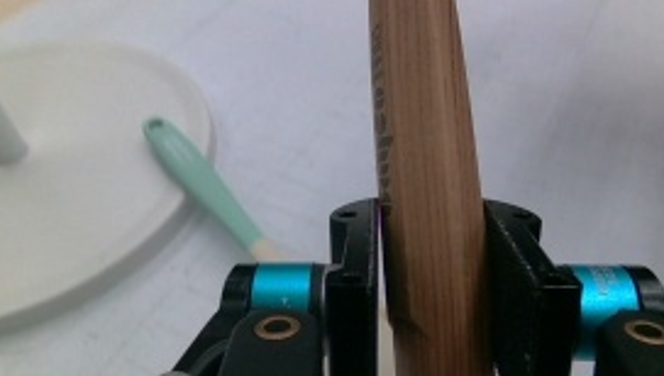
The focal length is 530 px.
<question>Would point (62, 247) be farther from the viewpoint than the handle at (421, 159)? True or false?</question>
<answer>True</answer>
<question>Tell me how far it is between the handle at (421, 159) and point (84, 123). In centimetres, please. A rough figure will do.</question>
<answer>27 centimetres</answer>
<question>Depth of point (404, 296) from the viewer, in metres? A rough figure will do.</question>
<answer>0.08 metres</answer>
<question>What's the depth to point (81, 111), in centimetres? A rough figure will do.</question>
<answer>32 centimetres</answer>
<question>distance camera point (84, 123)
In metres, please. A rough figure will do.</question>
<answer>0.31 metres</answer>
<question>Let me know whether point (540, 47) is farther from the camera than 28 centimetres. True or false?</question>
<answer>True</answer>
